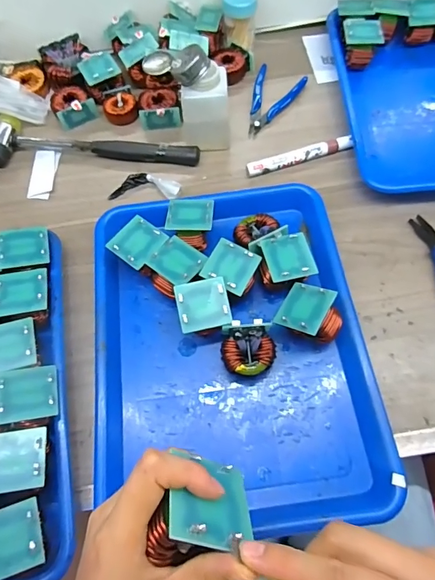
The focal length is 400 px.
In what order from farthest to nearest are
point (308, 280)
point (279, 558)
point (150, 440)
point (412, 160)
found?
point (412, 160) > point (308, 280) > point (150, 440) > point (279, 558)

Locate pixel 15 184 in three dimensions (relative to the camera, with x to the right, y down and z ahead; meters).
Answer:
(-0.255, -0.134, 0.507)

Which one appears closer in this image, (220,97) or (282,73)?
(220,97)

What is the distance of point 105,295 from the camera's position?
0.401 metres

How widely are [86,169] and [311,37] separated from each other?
1.268ft

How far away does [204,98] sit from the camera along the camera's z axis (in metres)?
0.448

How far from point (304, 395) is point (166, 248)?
19.3 cm

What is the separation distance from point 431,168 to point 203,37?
342mm

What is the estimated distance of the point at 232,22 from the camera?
1.812 ft

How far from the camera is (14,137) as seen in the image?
20.33 inches

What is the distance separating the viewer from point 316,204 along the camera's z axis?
432 mm

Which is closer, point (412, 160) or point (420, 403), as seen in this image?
point (420, 403)

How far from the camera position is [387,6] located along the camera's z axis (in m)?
0.549

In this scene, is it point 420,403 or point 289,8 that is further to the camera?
point 289,8

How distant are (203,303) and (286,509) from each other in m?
0.187

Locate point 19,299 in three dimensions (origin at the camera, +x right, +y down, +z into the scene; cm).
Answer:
(-18.7, 0.9, 38.1)

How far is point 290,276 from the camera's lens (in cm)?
38.0

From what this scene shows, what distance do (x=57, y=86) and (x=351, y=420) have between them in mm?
553

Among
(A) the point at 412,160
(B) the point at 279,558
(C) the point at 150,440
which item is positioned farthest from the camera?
(A) the point at 412,160

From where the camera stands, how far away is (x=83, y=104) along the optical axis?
0.527 metres

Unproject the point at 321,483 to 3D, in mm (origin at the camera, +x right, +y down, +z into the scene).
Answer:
(88, 164, 341)

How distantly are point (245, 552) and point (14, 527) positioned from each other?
21.0 cm

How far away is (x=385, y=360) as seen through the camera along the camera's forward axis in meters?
0.389
